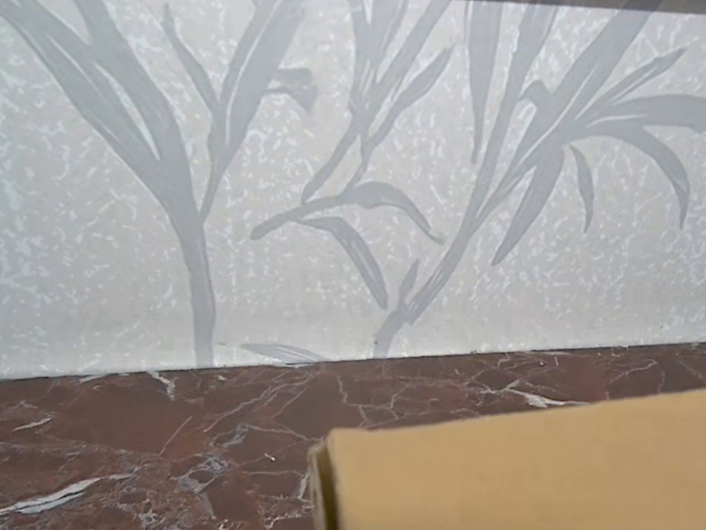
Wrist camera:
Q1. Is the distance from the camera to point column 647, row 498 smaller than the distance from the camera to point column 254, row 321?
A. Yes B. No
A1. A

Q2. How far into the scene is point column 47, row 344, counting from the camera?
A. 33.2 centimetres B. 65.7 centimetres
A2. B

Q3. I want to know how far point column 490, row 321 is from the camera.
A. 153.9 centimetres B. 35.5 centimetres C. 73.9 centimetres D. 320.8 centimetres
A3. C

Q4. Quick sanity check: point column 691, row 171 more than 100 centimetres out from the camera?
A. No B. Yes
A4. A

